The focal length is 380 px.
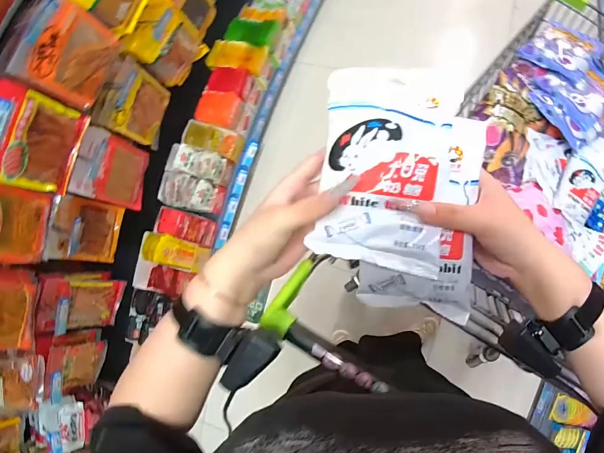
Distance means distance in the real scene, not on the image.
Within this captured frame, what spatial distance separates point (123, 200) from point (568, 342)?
1111mm

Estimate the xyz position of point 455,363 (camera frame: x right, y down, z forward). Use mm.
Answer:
(539, 487, 1205)

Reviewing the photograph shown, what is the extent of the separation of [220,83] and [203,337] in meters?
1.182

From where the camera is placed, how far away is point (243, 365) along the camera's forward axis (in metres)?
0.324

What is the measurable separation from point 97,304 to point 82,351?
158mm

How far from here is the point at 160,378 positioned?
0.306 metres

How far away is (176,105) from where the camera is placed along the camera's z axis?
1267mm

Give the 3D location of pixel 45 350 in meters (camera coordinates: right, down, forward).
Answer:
(-0.727, 0.303, 0.826)

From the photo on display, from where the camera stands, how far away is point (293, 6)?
1.398 m

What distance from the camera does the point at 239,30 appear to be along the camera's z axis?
1332 mm

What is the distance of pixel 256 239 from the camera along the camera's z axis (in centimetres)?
31.2

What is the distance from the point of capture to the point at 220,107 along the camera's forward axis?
130.0 centimetres

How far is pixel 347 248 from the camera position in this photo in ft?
1.060

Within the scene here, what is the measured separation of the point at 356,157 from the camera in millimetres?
307

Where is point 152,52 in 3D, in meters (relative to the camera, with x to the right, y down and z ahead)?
(-0.439, -0.498, 0.940)
